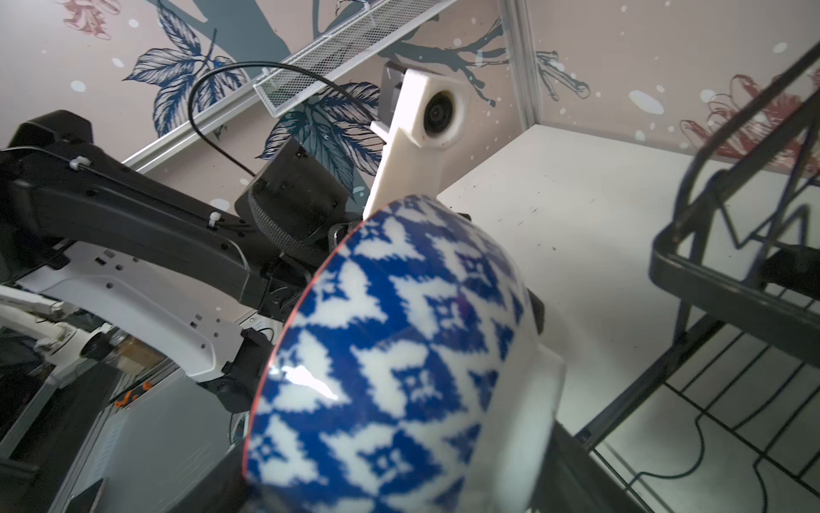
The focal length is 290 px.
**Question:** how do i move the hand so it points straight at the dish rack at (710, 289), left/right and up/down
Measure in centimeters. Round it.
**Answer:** 11 cm right and 3 cm up

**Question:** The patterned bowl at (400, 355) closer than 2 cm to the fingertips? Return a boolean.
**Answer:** False

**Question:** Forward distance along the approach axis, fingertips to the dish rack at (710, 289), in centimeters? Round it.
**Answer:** ~3 cm

